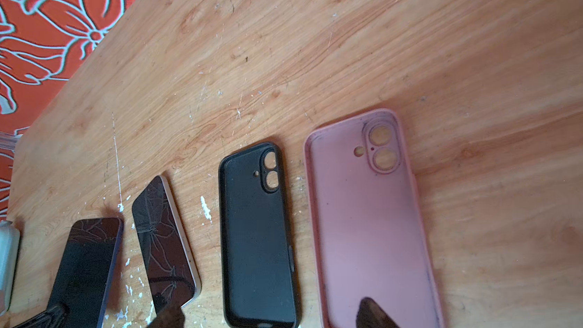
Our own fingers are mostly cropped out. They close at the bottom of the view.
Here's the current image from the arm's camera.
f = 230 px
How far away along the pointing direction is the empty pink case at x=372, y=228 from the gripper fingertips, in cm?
Roughly 7.3 cm.
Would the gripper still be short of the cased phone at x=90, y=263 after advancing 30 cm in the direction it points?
No.
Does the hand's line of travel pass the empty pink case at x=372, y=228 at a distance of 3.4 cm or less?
No.
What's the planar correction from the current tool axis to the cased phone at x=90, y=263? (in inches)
Shift 10.0 in to the left and 6.1 in down.
